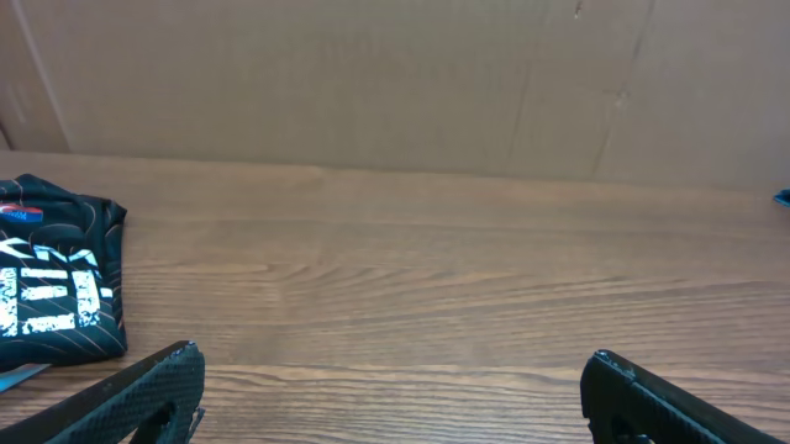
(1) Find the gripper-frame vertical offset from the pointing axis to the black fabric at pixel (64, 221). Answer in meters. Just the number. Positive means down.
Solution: 0.076
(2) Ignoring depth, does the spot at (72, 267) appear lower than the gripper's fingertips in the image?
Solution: no
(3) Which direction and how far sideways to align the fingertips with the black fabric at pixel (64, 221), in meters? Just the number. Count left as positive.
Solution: 0.284
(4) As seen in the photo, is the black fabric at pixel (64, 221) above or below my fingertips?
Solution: above
